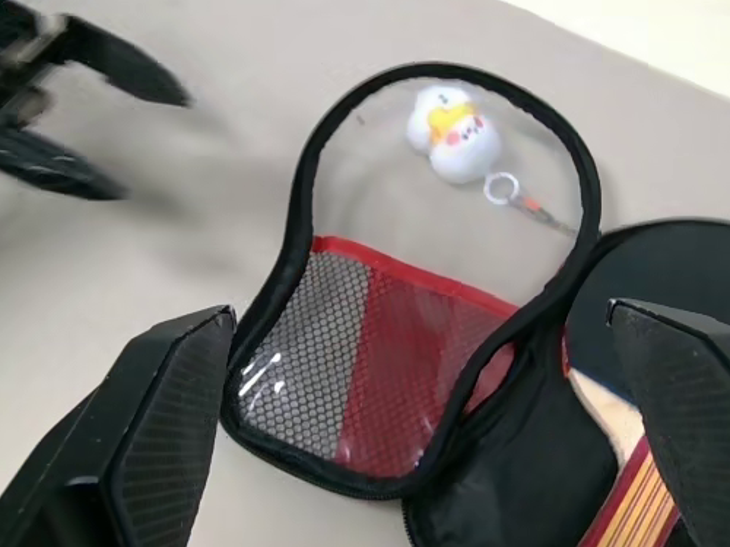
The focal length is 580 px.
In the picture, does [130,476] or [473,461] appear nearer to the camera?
[130,476]

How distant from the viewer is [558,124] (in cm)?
37.0

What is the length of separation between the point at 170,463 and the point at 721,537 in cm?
7.2

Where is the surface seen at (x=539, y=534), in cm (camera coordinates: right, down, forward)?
(7.2, 10.9, 23.6)

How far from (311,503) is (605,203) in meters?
0.250

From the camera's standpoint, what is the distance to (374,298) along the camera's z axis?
0.989ft

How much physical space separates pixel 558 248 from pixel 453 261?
63mm

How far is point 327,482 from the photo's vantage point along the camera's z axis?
0.246 meters

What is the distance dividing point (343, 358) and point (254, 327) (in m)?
0.047

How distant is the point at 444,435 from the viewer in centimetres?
25.2

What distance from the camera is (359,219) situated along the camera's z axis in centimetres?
35.3

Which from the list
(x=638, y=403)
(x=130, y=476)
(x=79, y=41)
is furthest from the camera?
(x=79, y=41)

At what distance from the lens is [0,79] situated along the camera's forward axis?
273mm

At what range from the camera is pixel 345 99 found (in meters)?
0.337

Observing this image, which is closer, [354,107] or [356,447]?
[356,447]

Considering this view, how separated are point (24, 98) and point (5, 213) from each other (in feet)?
0.329

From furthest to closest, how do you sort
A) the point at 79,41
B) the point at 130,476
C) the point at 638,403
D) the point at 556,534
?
the point at 79,41, the point at 556,534, the point at 638,403, the point at 130,476

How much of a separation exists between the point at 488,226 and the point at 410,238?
4.8cm

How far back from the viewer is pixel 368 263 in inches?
12.30

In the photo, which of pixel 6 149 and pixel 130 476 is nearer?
pixel 130 476

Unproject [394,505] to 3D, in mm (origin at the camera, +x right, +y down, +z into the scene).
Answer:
(13, 102, 252)

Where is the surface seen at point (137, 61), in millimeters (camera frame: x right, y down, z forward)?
(-124, -116, 309)

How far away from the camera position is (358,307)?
0.980ft
